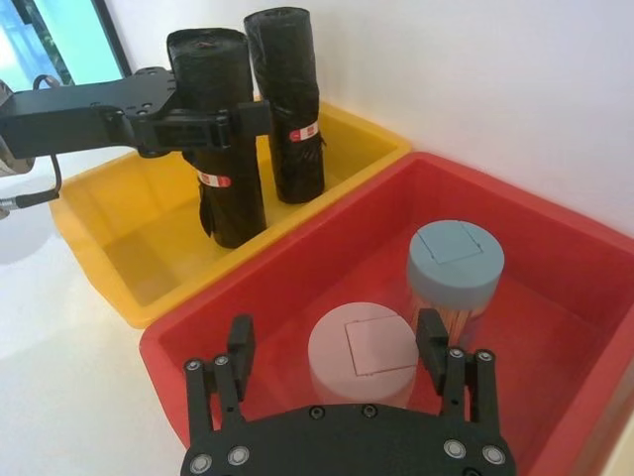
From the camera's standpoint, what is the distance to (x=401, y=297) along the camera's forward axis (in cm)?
27.2

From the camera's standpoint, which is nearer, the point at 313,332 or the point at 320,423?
the point at 320,423

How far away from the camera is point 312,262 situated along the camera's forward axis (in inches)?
10.01

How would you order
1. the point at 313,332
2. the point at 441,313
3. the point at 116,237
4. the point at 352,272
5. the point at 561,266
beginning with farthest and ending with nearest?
the point at 116,237
the point at 352,272
the point at 561,266
the point at 441,313
the point at 313,332

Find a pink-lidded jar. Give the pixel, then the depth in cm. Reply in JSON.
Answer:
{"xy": [362, 347], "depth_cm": 16.8}

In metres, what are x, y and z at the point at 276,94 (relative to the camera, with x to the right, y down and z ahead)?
(-0.031, -0.104, 0.283)

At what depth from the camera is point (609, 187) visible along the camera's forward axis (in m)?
0.223

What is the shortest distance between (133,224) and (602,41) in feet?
1.159

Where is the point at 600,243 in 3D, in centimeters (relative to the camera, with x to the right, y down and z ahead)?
(16.0, 0.3, 21.9)

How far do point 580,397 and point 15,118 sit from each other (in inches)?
11.72

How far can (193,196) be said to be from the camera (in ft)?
1.219

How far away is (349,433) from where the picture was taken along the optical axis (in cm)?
10.4

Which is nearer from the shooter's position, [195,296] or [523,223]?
[195,296]

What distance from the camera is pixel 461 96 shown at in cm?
26.1

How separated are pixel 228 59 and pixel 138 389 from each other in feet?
0.689

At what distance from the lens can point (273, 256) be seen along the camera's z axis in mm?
228

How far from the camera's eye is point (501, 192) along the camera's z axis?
252 mm

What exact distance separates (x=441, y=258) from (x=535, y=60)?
12.7cm
